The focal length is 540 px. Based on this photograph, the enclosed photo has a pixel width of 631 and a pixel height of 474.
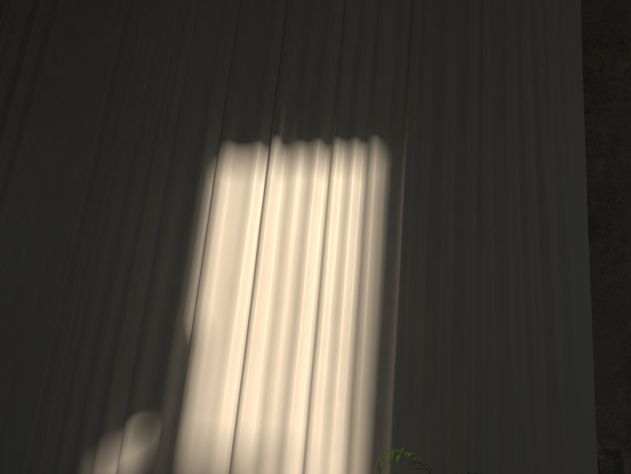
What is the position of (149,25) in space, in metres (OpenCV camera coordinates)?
(-1.97, -2.48, 6.83)

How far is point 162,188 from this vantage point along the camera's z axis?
6.01 meters

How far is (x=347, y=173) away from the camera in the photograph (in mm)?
5516

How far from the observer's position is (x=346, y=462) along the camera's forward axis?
14.6 feet

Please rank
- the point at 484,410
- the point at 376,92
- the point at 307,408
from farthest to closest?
the point at 376,92 > the point at 307,408 > the point at 484,410

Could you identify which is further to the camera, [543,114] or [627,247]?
[543,114]

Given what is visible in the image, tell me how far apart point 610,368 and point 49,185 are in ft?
19.7

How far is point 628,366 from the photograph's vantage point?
4.42m

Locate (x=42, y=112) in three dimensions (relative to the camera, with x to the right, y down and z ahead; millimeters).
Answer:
(-3272, -1474, 6758)

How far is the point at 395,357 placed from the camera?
182 inches

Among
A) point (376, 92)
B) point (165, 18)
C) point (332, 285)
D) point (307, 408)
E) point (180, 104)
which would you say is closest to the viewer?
point (307, 408)

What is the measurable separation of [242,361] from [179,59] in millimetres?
3649

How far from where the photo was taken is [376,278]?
5.04m

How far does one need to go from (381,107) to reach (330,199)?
1.10 m

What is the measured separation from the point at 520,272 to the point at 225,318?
108 inches

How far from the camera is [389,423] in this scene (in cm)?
444

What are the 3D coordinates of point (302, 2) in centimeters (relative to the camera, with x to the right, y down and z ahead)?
(-14, -260, 650)

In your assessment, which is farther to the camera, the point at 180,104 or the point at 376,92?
the point at 180,104

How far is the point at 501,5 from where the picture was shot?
5.84m

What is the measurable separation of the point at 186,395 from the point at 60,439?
139cm

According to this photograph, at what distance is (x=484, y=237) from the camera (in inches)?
193

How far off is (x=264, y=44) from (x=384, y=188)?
2284 millimetres
